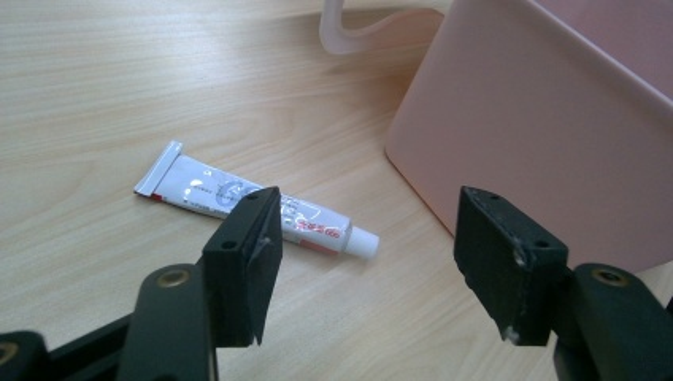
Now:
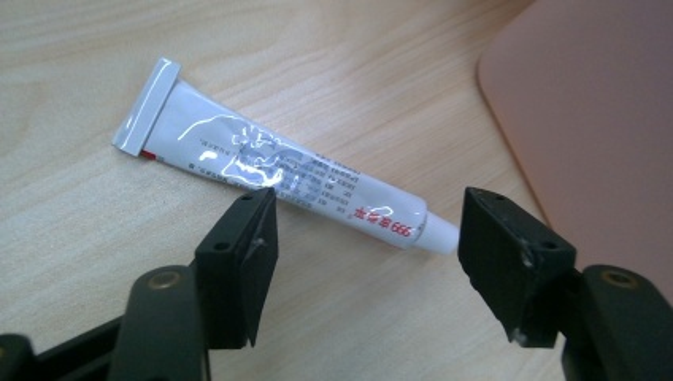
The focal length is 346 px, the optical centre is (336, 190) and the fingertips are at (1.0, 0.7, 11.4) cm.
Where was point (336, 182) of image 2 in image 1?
[285, 206]
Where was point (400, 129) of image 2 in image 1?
[334, 184]
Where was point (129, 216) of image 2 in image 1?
[137, 238]
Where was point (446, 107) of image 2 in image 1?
[366, 171]
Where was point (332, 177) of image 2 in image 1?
[282, 203]
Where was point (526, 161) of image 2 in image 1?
[430, 199]
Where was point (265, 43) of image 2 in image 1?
[238, 138]
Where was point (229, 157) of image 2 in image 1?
[211, 195]
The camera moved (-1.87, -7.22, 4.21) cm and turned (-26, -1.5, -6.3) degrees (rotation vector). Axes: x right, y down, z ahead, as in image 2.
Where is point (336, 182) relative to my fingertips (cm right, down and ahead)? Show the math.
Match in image 1: (285, 206)
Lens distortion: small
Corrected for the turn = (285, 206) rotated by (26, 1.5, 6.3) degrees = (298, 35)
Shift in y = 35 - 182 = -147 px
Pixels from centre = 35 - 190 = -155 px
Depth = (focal length × move down - pixels from centre × move ahead) / shift = (346 × (-7.22) - (-155) × 4.21) / (-147) = (-2498.12 - (-652.55)) / (-147) = -1845.57 / (-147) = 12.6 cm
Right of the camera = (x - centre x) × depth / focal length = (336 - 336) × 12.6 / 346 = 0.0 cm
Down from the camera = (y - centre y) × depth / focal length = (182 - 190) × 12.6 / 346 = -0.3 cm
From the fingertips = (right, down, depth) - fingertips = (0.0, -0.3, 12.6) - (1.0, 0.7, 11.4) = (-1.0, -1.0, 1.2) cm
Between the fingers? no
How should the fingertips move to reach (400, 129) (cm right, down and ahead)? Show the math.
Match in image 1: (334, 184)
Lens distortion: small
Corrected for the turn = (334, 184) rotated by (26, 1.5, 6.3) degrees = (354, 14)
Shift in y = 14 - 129 = -115 px
Pixels from centre = 14 - 190 = -176 px
Depth = (focal length × move down - pixels from centre × move ahead) / shift = (346 × (-7.22) - (-176) × 4.21) / (-115) = (-2498.12 - (-740.96)) / (-115) = -1757.16 / (-115) = 15.3 cm
Right of the camera = (x - centre x) × depth / focal length = (400 - 336) × 15.3 / 346 = 2.8 cm
Down from the camera = (y - centre y) × depth / focal length = (129 - 190) × 15.3 / 346 = -2.7 cm
From the fingertips = (right, down, depth) - fingertips = (2.8, -2.7, 15.3) - (1.0, 0.7, 11.4) = (1.8, -3.4, 3.9) cm
Between the fingers? no
